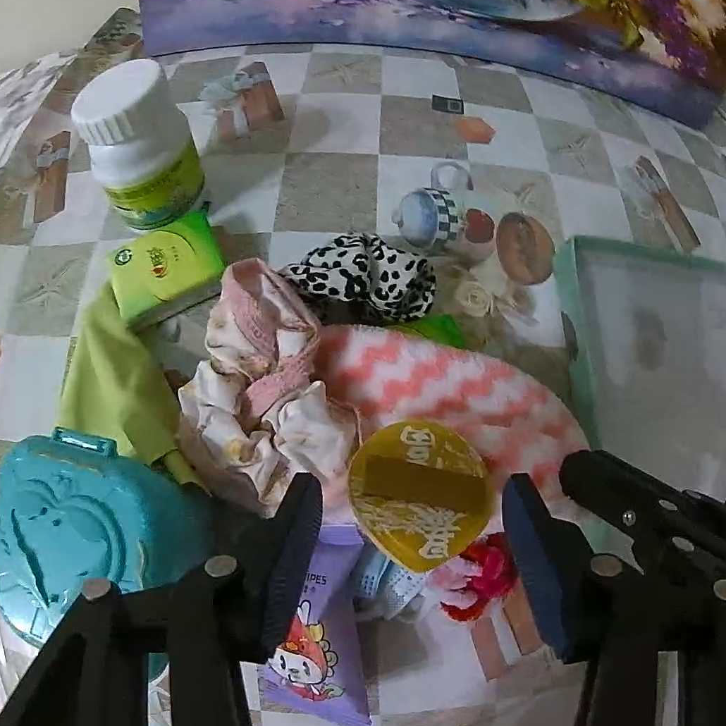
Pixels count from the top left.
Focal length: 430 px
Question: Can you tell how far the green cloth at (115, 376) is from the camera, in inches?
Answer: About 6.9 in

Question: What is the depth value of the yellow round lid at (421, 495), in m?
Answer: About 0.139 m

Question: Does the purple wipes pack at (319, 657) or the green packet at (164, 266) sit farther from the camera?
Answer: The green packet

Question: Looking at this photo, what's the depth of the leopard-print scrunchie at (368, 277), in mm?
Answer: About 191 mm

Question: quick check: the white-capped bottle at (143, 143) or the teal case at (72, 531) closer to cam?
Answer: The teal case

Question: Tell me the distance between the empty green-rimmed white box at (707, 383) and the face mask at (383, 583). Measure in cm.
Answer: About 24.8 cm

